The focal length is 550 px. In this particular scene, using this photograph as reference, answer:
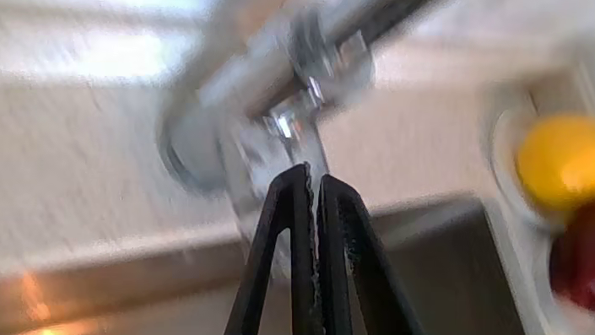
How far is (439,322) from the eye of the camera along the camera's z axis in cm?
49.4

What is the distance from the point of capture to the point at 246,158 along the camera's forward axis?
24.3cm

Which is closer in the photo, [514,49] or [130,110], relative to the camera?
[130,110]

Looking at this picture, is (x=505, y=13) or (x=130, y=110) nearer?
(x=130, y=110)

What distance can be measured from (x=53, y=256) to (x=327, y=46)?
0.144 metres

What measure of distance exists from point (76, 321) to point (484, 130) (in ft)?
1.207

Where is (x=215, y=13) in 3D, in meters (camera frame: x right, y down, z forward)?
(-0.041, -0.074, 0.269)

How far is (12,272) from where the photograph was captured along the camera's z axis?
8.46 inches

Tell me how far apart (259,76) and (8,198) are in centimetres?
11.9

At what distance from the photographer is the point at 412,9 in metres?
0.202

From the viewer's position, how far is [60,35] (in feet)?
0.757

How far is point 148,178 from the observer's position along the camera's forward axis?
0.869ft

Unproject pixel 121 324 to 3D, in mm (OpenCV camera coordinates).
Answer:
(-149, 131, 440)

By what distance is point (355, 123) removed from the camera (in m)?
0.377

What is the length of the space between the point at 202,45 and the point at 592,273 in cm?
33.1

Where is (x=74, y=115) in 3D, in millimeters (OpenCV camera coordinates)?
(-106, -25, 253)

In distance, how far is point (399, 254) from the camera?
1.675 ft

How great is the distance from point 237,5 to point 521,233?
0.298 metres

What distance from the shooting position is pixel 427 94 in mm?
441

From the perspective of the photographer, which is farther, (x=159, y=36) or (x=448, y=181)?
(x=448, y=181)

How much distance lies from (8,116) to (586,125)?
0.412 m
